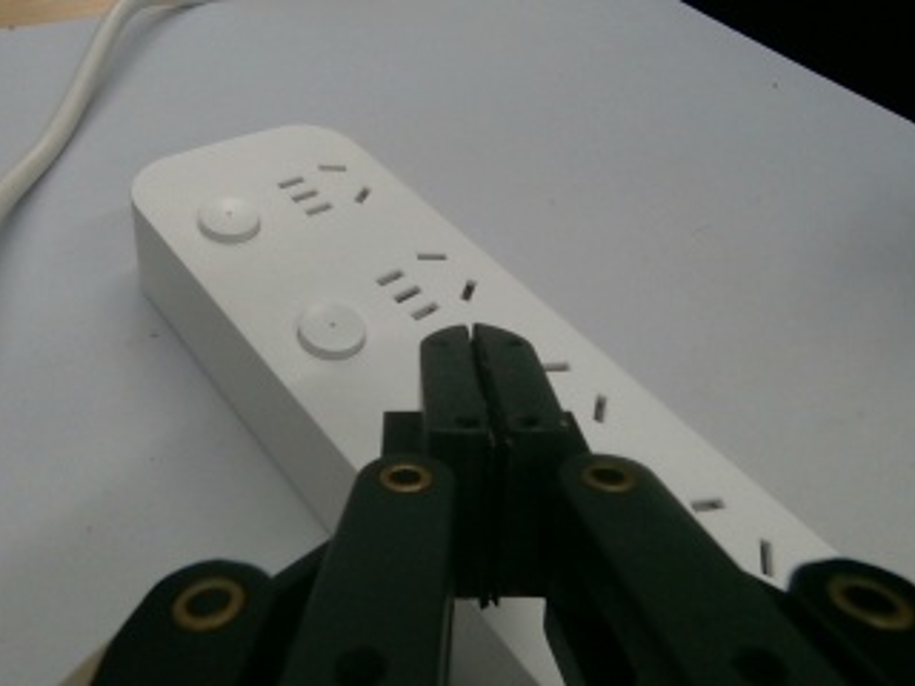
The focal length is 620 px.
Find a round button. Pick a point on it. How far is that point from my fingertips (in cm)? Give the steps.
Where the fingertips would meet: pixel (459, 384), depth ≈ 11.4 cm
Round button: pixel (327, 327), depth ≈ 13.2 cm
Ahead = object depth - fingertip depth = 13.2 - 11.4 = 1.8 cm
Right of the fingertips ≈ -2.6 cm
Down from the fingertips ≈ -1.1 cm
Distance = sqrt(ahead^2 + right^2 + down^2) = sqrt(1.8^2 + (-2.6)^2 + (-1.1)^2) = 3.3 cm
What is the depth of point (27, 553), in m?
0.123
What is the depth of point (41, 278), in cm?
16.7
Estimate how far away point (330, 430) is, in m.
0.118
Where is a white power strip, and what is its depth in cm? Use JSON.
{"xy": [307, 267], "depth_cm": 14.5}
